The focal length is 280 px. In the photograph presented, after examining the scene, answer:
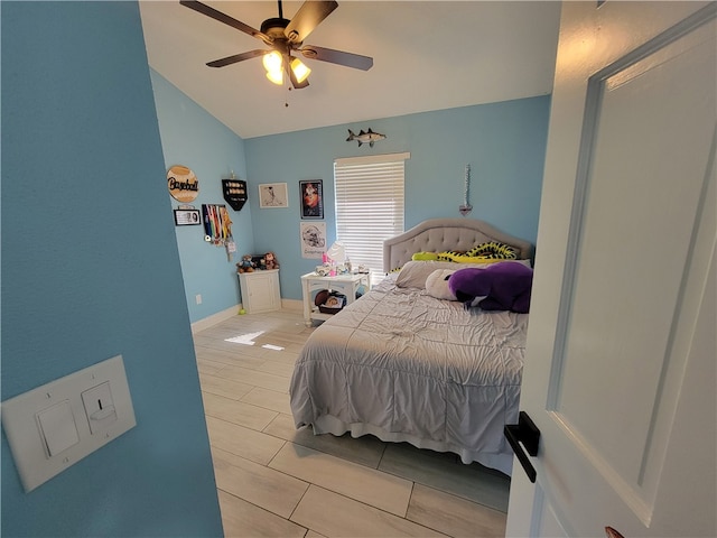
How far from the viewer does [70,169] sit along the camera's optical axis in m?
0.40

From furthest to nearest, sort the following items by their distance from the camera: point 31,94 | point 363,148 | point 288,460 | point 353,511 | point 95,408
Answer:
point 363,148
point 288,460
point 353,511
point 95,408
point 31,94

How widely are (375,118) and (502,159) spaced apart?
1.50 m

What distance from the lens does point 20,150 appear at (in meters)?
0.36

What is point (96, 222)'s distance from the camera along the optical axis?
1.43ft

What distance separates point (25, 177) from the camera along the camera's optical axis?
0.36m

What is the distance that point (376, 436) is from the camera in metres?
1.72

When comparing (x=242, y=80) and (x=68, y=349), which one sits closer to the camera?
(x=68, y=349)

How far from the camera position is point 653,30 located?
0.36m

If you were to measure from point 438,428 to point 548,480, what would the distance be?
0.97m

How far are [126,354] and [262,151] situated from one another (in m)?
4.04

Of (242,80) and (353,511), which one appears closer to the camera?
(353,511)

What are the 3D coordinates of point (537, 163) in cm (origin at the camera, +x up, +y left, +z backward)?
(107, -181, -283)

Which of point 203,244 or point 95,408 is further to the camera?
point 203,244

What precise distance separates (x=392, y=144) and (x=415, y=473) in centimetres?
316

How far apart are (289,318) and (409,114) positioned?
2978mm

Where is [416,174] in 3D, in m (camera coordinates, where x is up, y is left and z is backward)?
(1.12, -0.68, -3.29)

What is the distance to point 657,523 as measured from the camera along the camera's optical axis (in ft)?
1.15

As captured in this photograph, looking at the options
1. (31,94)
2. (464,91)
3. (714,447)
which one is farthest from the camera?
(464,91)

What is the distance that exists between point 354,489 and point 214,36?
3458 millimetres

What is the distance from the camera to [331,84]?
2.80m

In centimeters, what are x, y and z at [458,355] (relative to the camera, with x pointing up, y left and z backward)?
(-45, -52, -144)

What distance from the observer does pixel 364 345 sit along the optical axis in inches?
62.2
